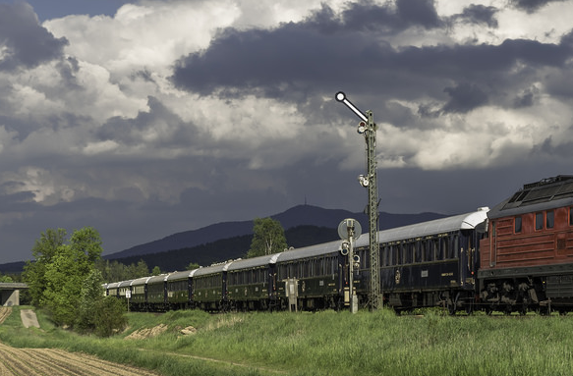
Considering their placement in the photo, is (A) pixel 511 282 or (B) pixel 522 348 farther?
(A) pixel 511 282

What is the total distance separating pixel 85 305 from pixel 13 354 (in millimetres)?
28385

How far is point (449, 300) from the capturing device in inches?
1416

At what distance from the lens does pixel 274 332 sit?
31.1 metres

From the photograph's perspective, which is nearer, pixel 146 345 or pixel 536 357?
pixel 536 357

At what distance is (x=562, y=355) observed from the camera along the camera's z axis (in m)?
16.1

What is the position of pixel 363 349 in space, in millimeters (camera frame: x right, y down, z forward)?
(1926, 4089, 21333)

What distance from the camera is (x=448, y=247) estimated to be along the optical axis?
3568 centimetres

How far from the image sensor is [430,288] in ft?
121

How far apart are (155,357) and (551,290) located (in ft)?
43.1

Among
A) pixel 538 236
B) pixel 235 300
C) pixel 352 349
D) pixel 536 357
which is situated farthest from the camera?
pixel 235 300

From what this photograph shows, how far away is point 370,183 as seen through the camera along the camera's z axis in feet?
108

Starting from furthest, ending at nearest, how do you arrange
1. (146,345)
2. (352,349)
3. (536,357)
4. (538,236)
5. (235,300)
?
(235,300)
(146,345)
(538,236)
(352,349)
(536,357)

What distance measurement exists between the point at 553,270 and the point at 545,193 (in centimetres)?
331

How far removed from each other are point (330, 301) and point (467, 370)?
33.3m

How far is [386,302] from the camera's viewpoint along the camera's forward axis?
4287 cm

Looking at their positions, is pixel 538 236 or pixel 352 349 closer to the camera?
pixel 352 349

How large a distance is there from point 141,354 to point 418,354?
13.9 m

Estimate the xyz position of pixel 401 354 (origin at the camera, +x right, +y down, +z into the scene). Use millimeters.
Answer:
(2640, 3848, 19409)

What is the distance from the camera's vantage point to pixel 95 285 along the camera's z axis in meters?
74.0

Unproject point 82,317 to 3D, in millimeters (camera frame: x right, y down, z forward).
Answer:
(-15535, 9953, 66680)

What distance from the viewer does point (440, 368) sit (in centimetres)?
1732

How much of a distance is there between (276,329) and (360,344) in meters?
9.62
